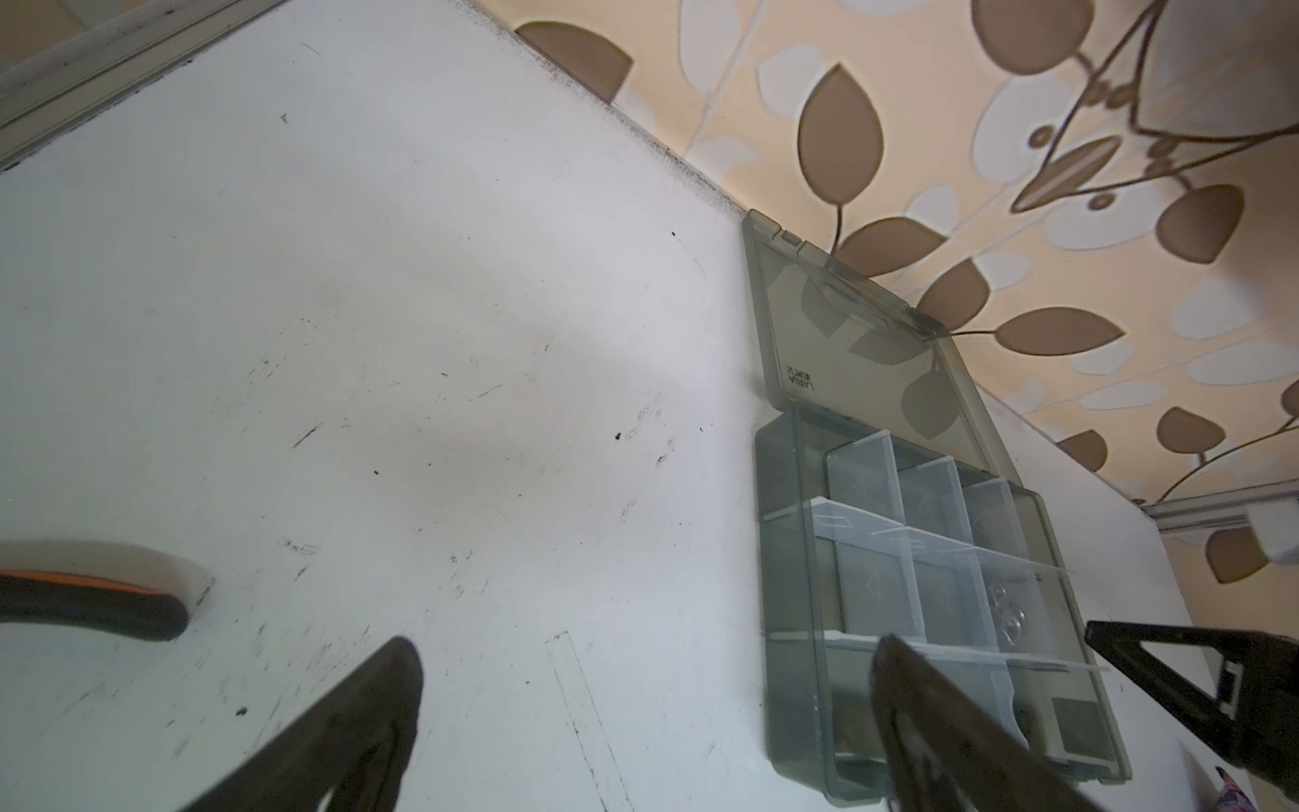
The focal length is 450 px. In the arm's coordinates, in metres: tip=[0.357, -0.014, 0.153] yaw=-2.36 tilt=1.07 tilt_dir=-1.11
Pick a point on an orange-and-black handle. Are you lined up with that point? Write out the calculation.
Orange-and-black handle: at (142, 610)
Where the gripper would land if lowered vertically: (490, 670)
Gap right in the picture: about -0.118 m
Gap up in the picture: about 0.016 m
Picture right, in the arm's axes = (cos(yaw), sin(yaw)) = (cos(-2.36), sin(-2.36)) = (-0.710, -0.704)
Picture up, in the arm's axes = (-sin(yaw), cos(yaw)) = (0.704, -0.710)
Move = gap right * picture right + gap up * picture up = -0.118 * (-0.710, -0.704) + 0.016 * (0.704, -0.710) = (0.095, 0.072) m
Target = tip + move = (0.357, -0.014) + (0.095, 0.072) = (0.452, 0.058) m
Distance to move = sqrt(0.095^2 + 0.072^2) = 0.119 m
Lined up (within 0.02 m)? 0.119 >= 0.02, so no
